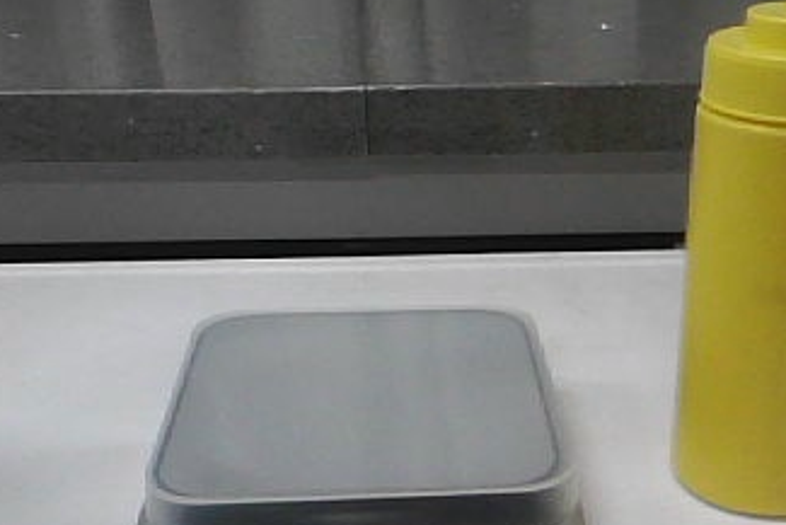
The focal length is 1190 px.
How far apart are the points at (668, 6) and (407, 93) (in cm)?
70.8
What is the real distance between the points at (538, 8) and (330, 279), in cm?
75.2
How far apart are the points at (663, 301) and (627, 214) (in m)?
0.09
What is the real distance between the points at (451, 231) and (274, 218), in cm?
10.0
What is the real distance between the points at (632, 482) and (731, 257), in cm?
9.9
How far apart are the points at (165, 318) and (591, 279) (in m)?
0.22
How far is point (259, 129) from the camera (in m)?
0.63
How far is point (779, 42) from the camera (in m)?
0.38
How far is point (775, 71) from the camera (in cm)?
36.7
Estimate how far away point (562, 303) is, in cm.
60.1
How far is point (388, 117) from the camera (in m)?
0.63
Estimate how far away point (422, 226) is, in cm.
67.9
